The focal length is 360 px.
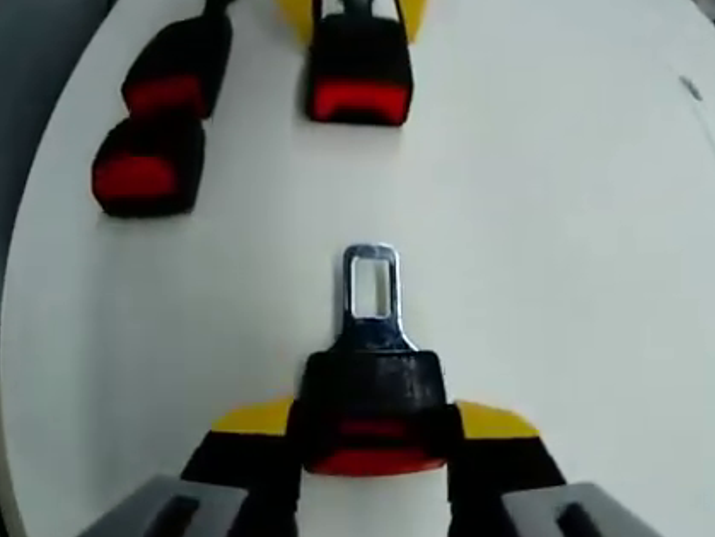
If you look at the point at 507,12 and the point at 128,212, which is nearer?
the point at 128,212

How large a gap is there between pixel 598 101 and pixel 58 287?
1.193 feet

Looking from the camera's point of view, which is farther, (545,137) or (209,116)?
(545,137)

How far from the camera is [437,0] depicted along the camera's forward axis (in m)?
0.220

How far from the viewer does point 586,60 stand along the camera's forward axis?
0.219 m

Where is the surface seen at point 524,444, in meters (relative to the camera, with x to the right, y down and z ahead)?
(0.044, 0.047, 0.081)

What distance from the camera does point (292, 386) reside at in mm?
139

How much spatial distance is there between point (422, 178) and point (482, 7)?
0.187 m

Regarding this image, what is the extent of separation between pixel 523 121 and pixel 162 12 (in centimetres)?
27.7

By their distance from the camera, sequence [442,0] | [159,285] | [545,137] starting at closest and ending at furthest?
[159,285] < [545,137] < [442,0]

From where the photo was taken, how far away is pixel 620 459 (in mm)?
136

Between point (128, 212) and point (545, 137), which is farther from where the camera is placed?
point (545, 137)

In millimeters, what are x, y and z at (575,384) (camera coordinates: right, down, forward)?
(105, 58, 146)

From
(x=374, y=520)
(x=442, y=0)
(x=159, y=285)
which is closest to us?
(x=374, y=520)

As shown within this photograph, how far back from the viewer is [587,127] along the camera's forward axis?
19.4cm

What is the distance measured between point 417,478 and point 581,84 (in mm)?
276

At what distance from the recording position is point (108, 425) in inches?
4.90

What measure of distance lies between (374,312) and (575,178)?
0.143 m

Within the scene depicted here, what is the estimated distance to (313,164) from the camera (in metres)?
0.167

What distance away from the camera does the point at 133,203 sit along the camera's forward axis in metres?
0.137

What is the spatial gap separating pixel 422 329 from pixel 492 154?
102mm

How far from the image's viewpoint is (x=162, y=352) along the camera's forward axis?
13.7cm

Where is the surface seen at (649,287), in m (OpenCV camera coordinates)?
(0.174, 0.014, 0.164)
